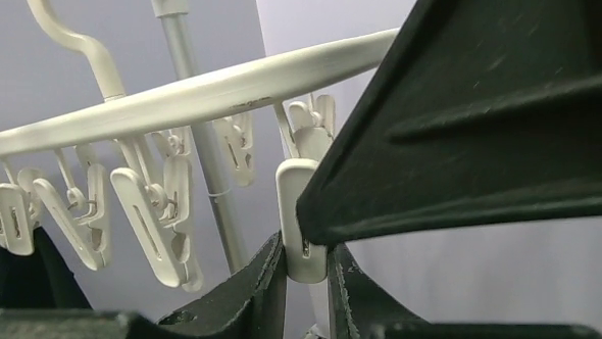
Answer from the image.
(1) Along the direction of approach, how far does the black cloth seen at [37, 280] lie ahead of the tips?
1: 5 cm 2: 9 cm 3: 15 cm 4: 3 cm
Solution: 1
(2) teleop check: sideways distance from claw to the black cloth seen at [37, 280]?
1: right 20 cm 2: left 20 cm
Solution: 2
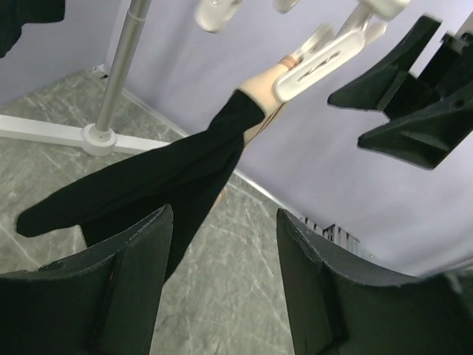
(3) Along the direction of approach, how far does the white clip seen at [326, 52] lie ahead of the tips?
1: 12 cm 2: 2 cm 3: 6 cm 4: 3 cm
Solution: 1
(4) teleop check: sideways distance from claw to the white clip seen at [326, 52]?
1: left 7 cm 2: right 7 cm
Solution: 2
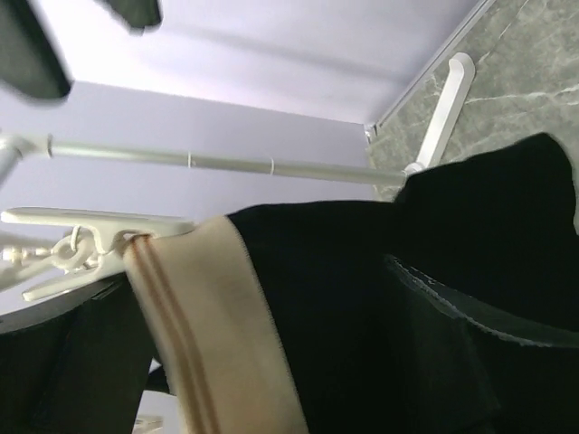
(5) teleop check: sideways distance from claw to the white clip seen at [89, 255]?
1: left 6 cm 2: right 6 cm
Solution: 1
